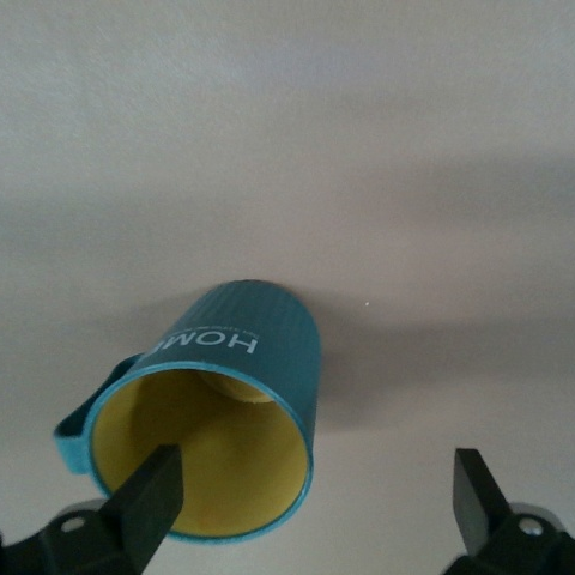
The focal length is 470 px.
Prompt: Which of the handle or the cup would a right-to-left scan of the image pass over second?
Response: the handle

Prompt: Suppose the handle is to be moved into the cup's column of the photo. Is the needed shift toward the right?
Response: yes

